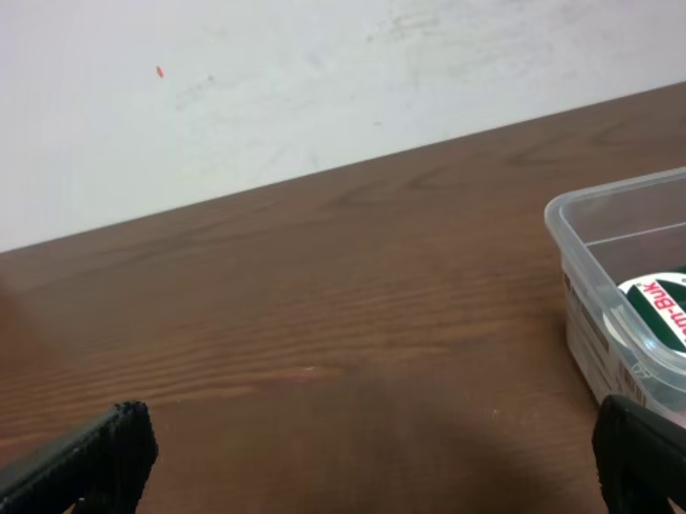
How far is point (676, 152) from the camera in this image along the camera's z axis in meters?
0.434

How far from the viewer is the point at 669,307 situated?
0.211m

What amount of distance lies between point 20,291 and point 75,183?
151mm

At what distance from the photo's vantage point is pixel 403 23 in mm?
511

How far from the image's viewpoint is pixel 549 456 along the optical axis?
0.236m

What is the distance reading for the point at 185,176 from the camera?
2.000ft

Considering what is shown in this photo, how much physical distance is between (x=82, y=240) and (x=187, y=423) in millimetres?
417

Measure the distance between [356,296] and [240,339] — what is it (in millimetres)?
100

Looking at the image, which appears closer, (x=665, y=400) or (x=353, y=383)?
(x=665, y=400)

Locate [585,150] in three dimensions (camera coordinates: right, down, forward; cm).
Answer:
(25.8, -11.3, 48.2)

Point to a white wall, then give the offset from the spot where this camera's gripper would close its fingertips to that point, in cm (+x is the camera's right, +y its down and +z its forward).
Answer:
(332, 72), offset (-1.5, -24.9, 44.4)

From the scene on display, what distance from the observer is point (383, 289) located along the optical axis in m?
0.385

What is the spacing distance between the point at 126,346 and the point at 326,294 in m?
0.183

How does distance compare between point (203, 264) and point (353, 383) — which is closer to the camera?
point (353, 383)

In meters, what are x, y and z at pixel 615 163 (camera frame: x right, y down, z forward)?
(0.270, -0.093, 0.446)

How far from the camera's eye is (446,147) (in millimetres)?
574

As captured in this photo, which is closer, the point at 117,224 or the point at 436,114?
the point at 436,114

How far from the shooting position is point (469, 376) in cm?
29.1
